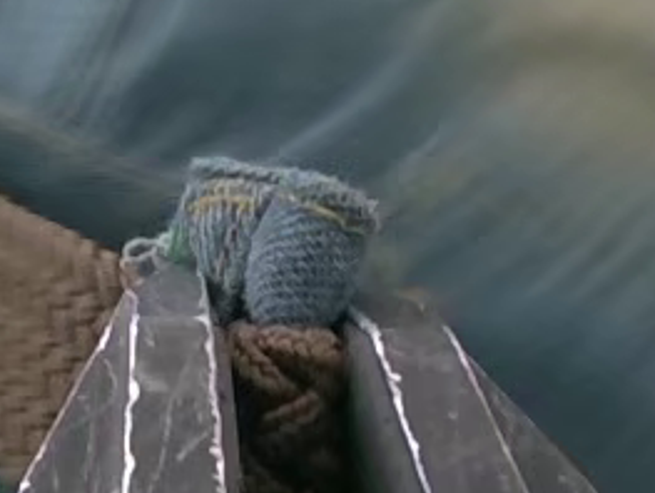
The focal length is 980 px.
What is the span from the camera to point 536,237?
0.16 meters

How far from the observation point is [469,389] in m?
0.07

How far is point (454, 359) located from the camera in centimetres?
7.7

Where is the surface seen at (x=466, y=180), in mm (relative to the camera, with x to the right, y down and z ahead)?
(23, -11, 166)

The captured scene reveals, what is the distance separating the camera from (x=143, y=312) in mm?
80

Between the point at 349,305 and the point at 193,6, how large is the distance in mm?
126

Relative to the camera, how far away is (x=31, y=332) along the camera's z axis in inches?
4.25

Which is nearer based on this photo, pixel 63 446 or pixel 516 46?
pixel 63 446

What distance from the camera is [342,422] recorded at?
78 millimetres

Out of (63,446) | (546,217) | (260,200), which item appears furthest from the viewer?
(546,217)

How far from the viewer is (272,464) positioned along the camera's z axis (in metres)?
0.07

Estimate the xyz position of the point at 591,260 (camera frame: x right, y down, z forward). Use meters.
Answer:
(0.039, 0.002, 0.153)

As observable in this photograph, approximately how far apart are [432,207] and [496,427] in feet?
0.32

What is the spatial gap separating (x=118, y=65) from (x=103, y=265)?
0.319 ft

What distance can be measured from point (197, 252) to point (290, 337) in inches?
0.62

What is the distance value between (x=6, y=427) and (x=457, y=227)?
83 mm

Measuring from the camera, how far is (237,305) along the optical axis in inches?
3.39

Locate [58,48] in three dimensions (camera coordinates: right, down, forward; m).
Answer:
(-0.059, -0.043, 0.207)

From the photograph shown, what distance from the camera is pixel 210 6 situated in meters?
0.19

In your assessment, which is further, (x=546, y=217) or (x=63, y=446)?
(x=546, y=217)

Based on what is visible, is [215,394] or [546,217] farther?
[546,217]

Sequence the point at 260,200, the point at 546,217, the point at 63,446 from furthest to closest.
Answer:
the point at 546,217 > the point at 260,200 > the point at 63,446

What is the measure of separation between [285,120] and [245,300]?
9.8cm
